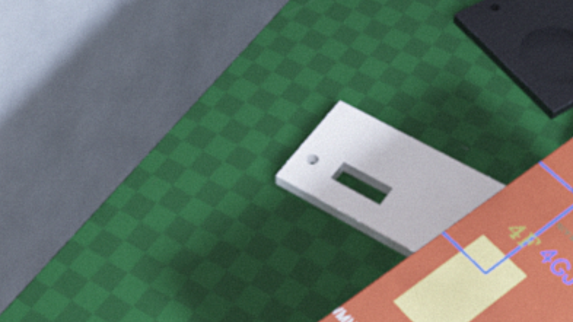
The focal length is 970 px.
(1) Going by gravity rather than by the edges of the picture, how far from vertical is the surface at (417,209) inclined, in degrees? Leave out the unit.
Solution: 90
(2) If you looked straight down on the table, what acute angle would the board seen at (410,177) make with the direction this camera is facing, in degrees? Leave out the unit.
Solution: 53
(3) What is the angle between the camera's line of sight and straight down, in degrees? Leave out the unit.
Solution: 37
